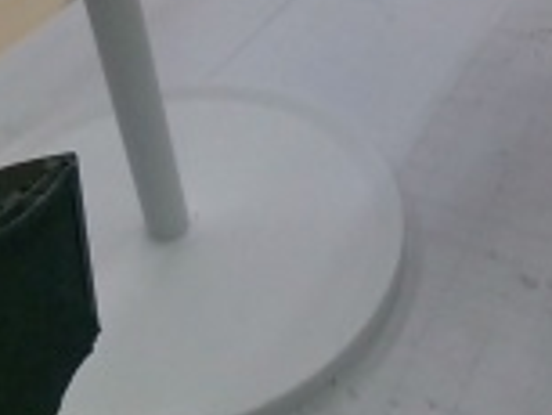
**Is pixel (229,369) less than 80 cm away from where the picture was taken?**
Yes.

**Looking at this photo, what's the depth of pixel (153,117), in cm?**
31.2 cm.

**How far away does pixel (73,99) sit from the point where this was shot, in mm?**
454 mm.

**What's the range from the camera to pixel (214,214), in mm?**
363 mm.

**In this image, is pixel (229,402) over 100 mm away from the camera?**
Yes.

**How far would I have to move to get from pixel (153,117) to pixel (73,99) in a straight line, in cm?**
15.8 cm.

